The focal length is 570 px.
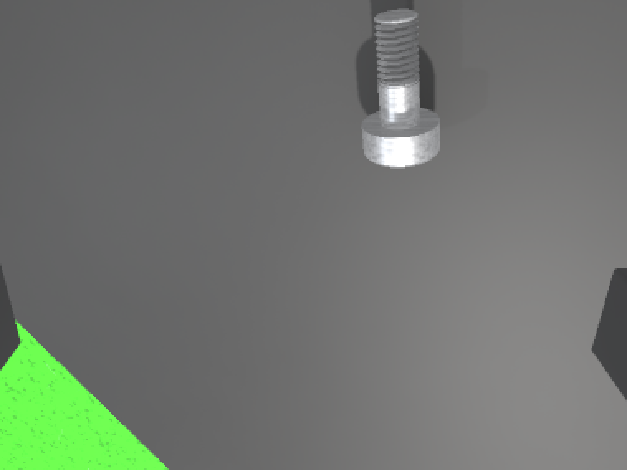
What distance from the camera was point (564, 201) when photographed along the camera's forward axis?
184 mm

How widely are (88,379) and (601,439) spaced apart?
24.6cm

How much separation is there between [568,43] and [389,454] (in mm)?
203

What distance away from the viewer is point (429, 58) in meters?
0.168

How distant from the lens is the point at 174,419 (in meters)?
0.306

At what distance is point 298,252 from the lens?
22.1 centimetres

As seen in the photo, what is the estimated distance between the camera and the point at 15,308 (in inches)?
11.14

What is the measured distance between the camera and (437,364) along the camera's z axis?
23.9cm

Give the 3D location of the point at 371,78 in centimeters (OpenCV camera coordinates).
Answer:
(1.8, -4.8, 17.5)

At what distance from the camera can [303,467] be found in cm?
30.4

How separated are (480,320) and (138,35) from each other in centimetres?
15.9

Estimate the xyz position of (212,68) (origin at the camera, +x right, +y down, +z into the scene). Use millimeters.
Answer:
(-33, -54, 185)

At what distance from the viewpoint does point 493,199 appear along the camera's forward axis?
7.45 inches
